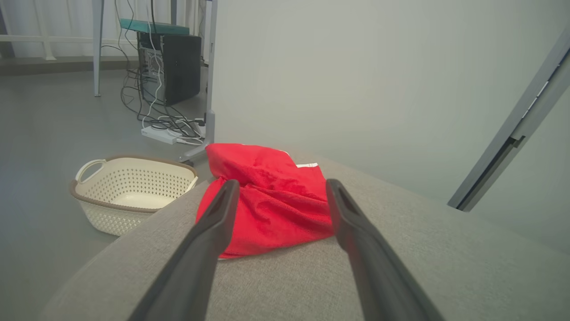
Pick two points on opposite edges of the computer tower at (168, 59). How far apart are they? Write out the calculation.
Actual span ≈ 37.9 cm
Edge pixels: (167, 105), (169, 34)
Apparent span = √((169 - 167)² + (105 - 34)²) = 71 px
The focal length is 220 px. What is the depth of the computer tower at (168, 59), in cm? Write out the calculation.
Distance from the camera = focal length × actual span / apparent span = 220 × 37.9 / 71 = 117.4 cm
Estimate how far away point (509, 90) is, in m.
0.500
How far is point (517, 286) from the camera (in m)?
0.259
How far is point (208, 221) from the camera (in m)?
0.080
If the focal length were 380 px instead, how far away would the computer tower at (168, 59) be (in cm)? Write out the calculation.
Distance from the camera = focal length × actual span / apparent span = 380 × 37.9 / 71 = 202.8 cm
